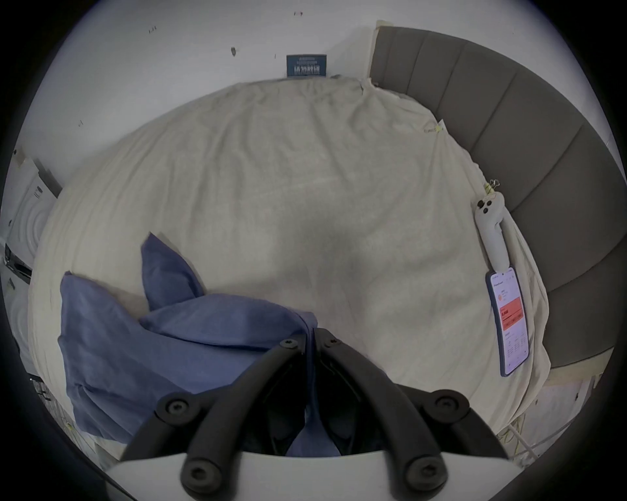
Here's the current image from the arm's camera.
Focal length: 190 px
Pixel (367, 343) sits 16 centimeters from the camera.
Of pixel (432, 338) and pixel (367, 190), the one nearer the lens is pixel (432, 338).
The vector from pixel (212, 159) to pixel (367, 190) has a length of 27 centimeters.
The actual distance between pixel (432, 338) and pixel (429, 311) is close to 3 centimeters.
Looking through the camera, pixel (212, 159) is about 27 centimeters away.
Of pixel (366, 122) and pixel (429, 311), nearest the camera position is pixel (429, 311).
The distance between the lens and pixel (447, 260) is 20 centimeters.
